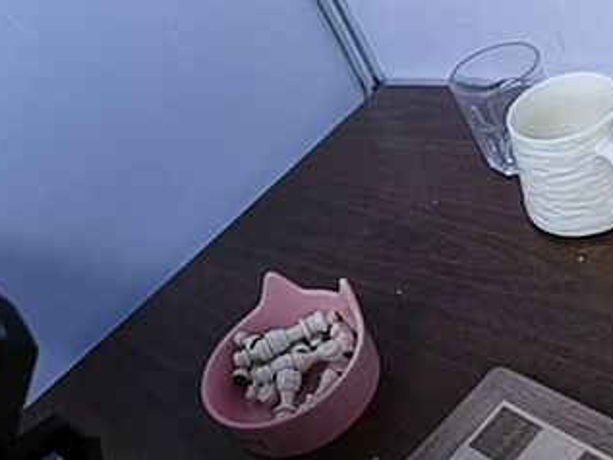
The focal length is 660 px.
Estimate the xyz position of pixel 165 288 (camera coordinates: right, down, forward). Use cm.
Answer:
(-15.0, 6.3, 68.6)

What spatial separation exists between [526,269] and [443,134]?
0.797 feet

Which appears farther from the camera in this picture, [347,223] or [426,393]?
[347,223]

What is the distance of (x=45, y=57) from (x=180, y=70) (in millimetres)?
161

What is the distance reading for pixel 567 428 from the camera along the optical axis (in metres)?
0.322

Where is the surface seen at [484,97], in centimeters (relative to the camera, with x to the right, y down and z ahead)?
(14.8, -10.7, 52.1)

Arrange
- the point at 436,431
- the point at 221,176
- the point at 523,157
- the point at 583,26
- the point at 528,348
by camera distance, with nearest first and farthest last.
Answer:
the point at 436,431, the point at 528,348, the point at 523,157, the point at 583,26, the point at 221,176

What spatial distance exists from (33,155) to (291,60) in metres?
0.349

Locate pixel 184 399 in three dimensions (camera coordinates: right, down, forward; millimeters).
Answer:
(-99, 141, 527)

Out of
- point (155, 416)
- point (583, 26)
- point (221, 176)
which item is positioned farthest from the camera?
point (221, 176)

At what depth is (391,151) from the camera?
2.279 ft

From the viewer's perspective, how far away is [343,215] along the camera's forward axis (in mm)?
640

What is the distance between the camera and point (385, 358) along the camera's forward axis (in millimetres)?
464

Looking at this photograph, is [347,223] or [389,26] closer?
[347,223]

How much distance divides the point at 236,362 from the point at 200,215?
33.4 centimetres

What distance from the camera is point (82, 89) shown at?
66.3cm

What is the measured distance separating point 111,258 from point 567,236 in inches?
19.06

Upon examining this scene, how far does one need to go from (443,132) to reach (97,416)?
1.449 ft

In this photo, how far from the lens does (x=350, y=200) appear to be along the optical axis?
0.657 m

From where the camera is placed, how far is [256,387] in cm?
46.8

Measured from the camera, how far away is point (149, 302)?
0.679 meters

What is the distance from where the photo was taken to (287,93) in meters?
0.824

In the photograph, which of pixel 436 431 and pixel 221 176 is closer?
pixel 436 431
